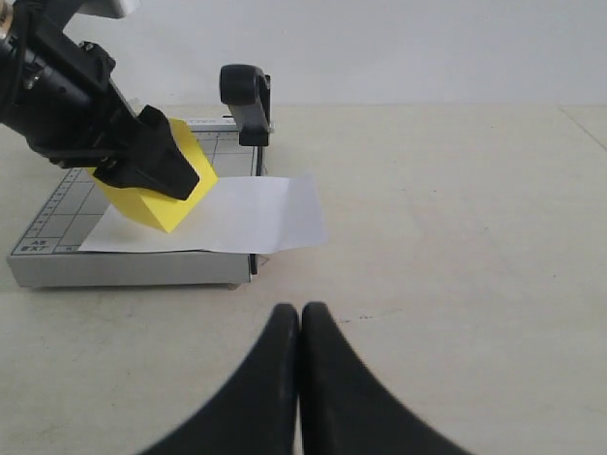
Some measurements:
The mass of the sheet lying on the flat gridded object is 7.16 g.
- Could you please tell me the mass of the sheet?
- 7.16 g
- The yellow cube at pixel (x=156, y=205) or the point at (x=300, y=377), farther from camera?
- My answer is the yellow cube at pixel (x=156, y=205).
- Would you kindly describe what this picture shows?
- Black fingers hold a yellow block over a white sheet lying on a flat grey object with a grid of panels, on a pale tabletop, with a dark pointed shape in the foreground.
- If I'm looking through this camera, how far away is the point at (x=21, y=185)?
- Approximately 49.8 cm.
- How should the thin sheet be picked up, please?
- Gently by an edge, without creasing it
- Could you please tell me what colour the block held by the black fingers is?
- Yellow
